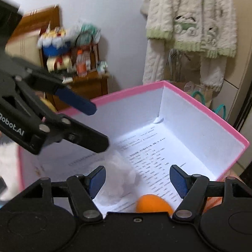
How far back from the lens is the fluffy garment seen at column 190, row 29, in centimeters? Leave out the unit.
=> 63.9
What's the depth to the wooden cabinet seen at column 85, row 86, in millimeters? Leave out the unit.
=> 1011
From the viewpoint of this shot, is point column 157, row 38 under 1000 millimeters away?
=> Yes
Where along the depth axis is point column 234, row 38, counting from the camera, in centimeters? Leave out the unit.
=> 63.9
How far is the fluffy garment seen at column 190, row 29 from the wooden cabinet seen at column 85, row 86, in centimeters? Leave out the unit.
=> 73.4
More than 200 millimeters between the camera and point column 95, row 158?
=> Yes
